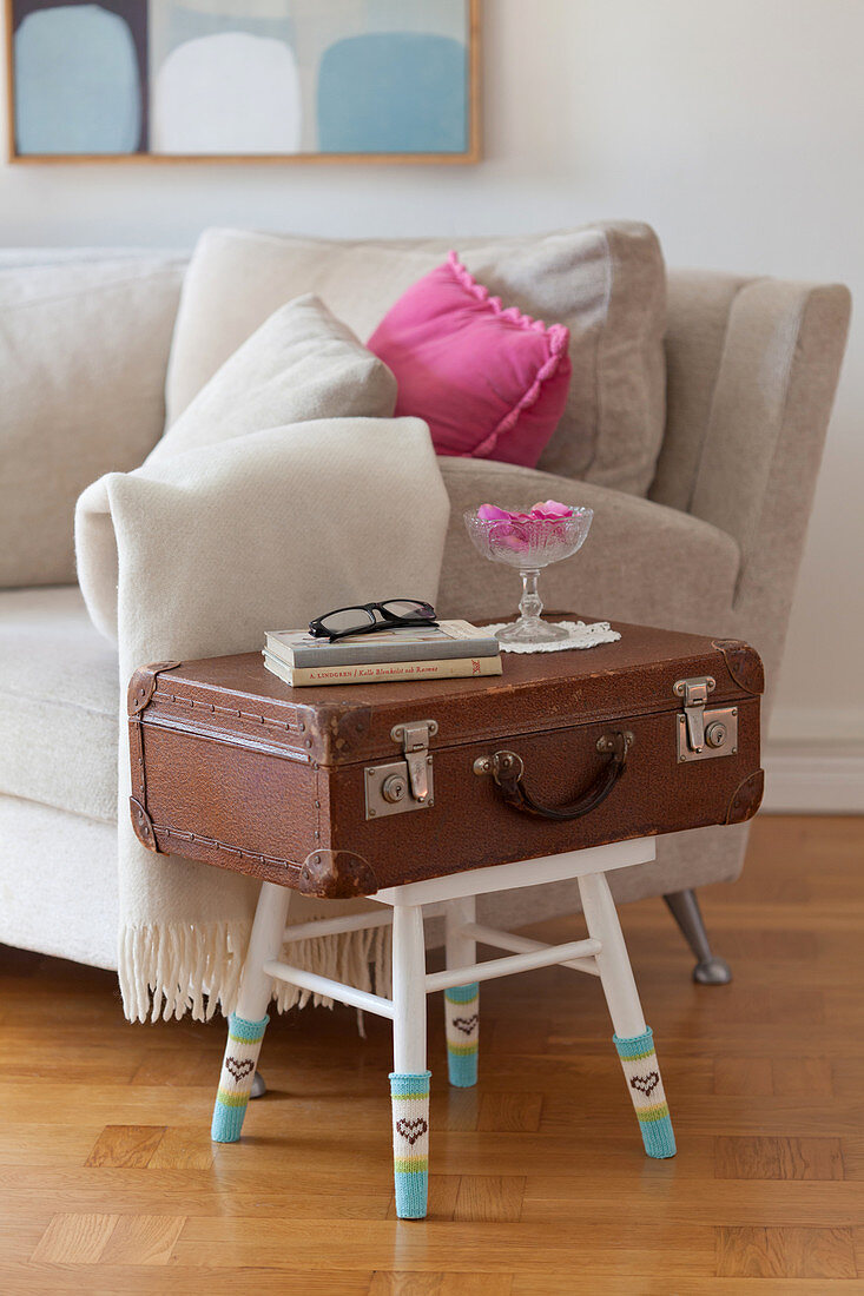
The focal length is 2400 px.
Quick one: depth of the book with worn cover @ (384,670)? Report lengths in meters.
~2.201m
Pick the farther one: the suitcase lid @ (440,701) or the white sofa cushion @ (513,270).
The white sofa cushion
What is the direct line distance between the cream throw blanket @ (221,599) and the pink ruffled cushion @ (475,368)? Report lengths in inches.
~19.6in
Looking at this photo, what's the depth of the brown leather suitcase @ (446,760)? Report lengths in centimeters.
~216.8cm
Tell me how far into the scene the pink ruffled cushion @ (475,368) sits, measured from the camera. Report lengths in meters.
~2.679m
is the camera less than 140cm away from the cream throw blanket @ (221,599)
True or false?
False
